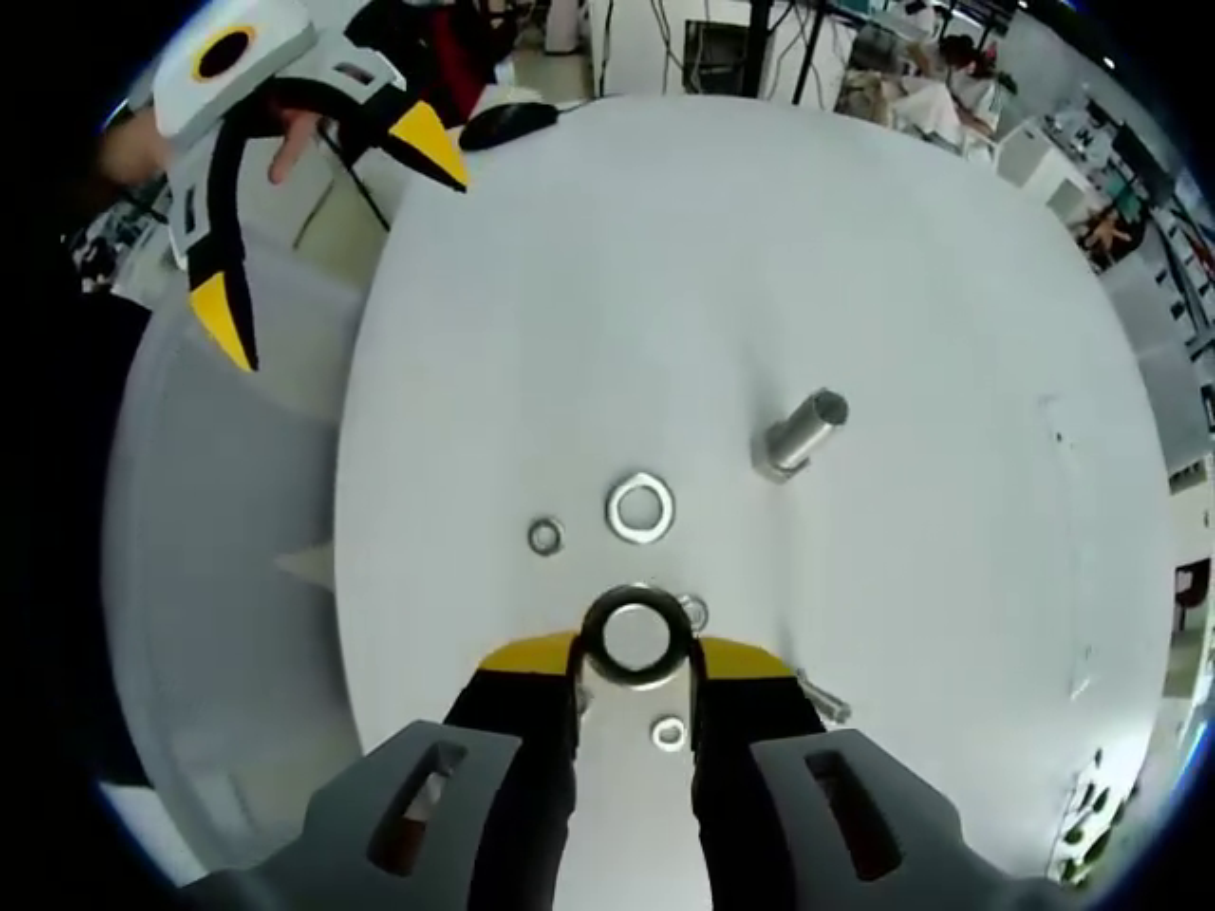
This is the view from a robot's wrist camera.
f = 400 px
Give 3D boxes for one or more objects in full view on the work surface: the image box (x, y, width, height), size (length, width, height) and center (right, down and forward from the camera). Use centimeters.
1. silver metal bolt: [754, 389, 95, 93]; [2.3, 2.2, 6.5]; [8.3, -0.6, 16.9] cm

